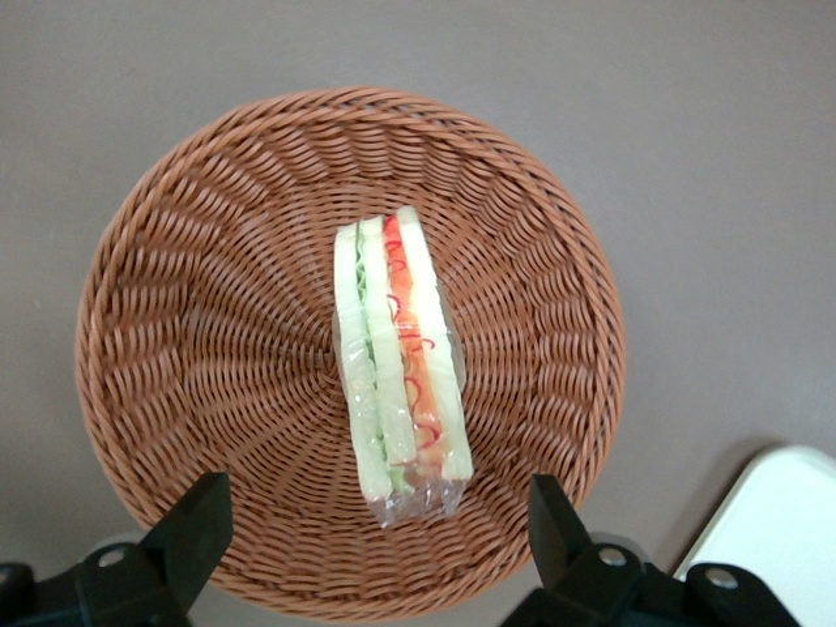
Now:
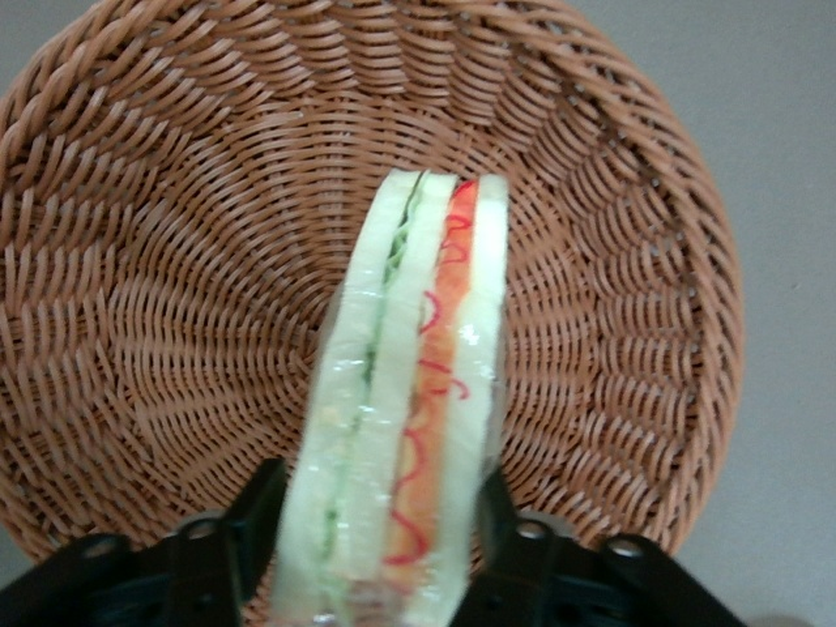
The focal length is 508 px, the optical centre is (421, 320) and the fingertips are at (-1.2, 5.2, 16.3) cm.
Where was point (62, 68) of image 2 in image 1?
[141, 205]
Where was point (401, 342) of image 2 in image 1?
[384, 330]
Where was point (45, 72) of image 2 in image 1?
[128, 212]
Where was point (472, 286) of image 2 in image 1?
[414, 280]
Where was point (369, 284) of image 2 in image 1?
[351, 304]
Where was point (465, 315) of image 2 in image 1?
[416, 299]
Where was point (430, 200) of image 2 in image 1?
[370, 238]
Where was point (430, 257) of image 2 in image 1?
[383, 274]
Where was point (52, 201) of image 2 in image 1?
[144, 291]
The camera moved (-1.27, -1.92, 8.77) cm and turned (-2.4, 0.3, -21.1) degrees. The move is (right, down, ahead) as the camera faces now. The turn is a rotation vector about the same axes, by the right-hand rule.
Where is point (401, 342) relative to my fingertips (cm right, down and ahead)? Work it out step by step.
Match in image 1: (384, 330)
Lens distortion: small
With the camera's turn undone = (384, 330) rotated by (2.4, -0.3, 21.1) degrees = (384, 295)
Disparity in y = 295 - 342 = -47 px
Pixels from centre = 295 - 320 = -25 px
Depth = (focal length * move down - pixels from centre * move ahead) / disparity = (508 * (-1.92) - (-25) * 8.77) / (-47) = (-975.36 - (-219.25)) / (-47) = -756.11 / (-47) = 16.1 cm
Right of the camera = (x - centre x) * depth / focal length = (401 - 421) * 16.1 / 508 = -0.6 cm
Down from the camera = (y - centre y) * depth / focal length = (342 - 320) * 16.1 / 508 = 0.7 cm
From the fingertips = (right, down, depth) - fingertips = (-0.6, 0.7, 16.1) - (-1.2, 5.2, 16.3) = (0.6, -4.5, -0.2) cm
Between the fingers? no
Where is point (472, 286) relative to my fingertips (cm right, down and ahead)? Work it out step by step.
Match in image 1: (414, 280)
Lens distortion: small
With the camera's turn undone = (414, 280) rotated by (2.4, -0.3, 21.1) degrees = (430, 259)
Disparity in x = 430 - 472 = -42 px
Pixels from centre = 430 - 421 = 9 px
Depth = (focal length * move right - pixels from centre * move ahead) / disparity = (508 * (-1.27) - 9 * 8.77) / (-42) = (-645.16 - 78.93) / (-42) = -724.09 / (-42) = 17.2 cm
Right of the camera = (x - centre x) * depth / focal length = (472 - 421) * 17.2 / 508 = 1.7 cm
Down from the camera = (y - centre y) * depth / focal length = (286 - 320) * 17.2 / 508 = -1.2 cm
From the fingertips = (right, down, depth) - fingertips = (1.7, -1.2, 17.2) - (-1.2, 5.2, 16.3) = (2.9, -6.4, 0.9) cm
Between the fingers? no
